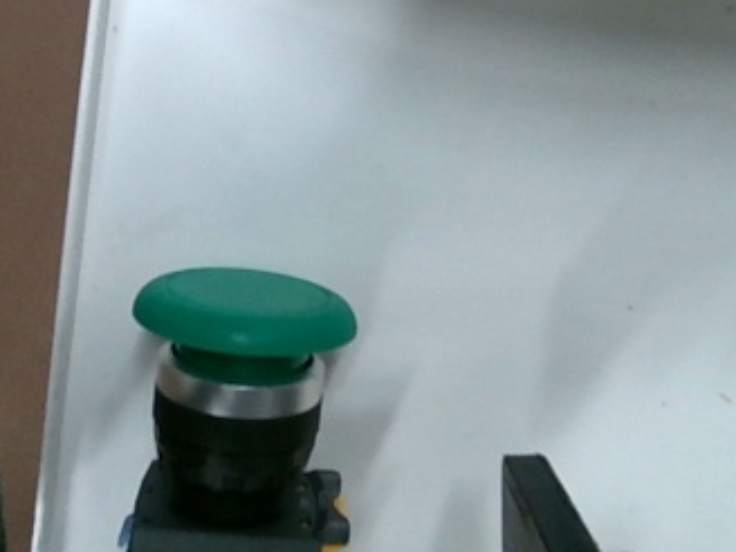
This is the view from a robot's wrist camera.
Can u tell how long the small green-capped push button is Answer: 4 cm
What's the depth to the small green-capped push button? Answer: 14 cm
